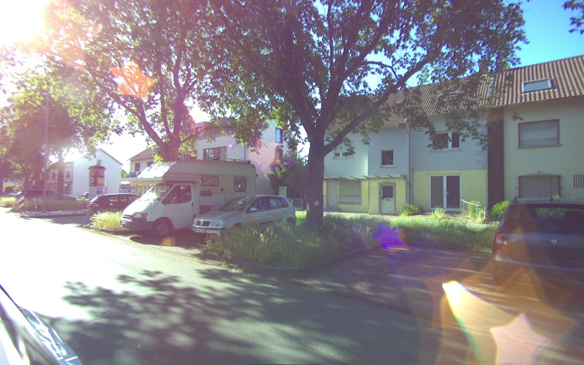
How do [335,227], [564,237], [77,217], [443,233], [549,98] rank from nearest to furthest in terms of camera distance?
[564,237], [335,227], [443,233], [549,98], [77,217]

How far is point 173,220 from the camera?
10.6 metres

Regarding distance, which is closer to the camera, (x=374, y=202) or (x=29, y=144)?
(x=374, y=202)

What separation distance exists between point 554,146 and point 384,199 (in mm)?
9577

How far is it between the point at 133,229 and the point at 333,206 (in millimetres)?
17091

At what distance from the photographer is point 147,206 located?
10131 mm

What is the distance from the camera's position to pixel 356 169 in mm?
23315

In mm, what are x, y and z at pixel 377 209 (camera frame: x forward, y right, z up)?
(21656, 6383, -1910)

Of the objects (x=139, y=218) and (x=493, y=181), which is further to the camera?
(x=493, y=181)

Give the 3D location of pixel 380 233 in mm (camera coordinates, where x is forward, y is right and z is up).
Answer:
(9632, 2934, -1611)

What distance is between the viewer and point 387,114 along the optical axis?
11579 mm

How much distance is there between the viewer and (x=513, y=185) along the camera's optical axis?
17378 millimetres

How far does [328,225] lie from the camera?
29.4 ft

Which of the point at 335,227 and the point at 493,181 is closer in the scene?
the point at 335,227

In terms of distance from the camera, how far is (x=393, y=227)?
1075 cm

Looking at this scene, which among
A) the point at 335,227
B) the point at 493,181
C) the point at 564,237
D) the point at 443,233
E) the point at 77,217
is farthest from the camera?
the point at 77,217

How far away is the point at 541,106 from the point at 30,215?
32152 mm

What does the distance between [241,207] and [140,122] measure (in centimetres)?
648

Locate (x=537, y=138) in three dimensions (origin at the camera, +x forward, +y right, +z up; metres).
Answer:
(16.90, 13.94, 2.30)

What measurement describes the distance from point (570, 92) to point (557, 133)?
2.05 meters

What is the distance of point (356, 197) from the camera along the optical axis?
76.9 feet

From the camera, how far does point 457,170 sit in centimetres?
1916

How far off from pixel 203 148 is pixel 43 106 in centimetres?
1475
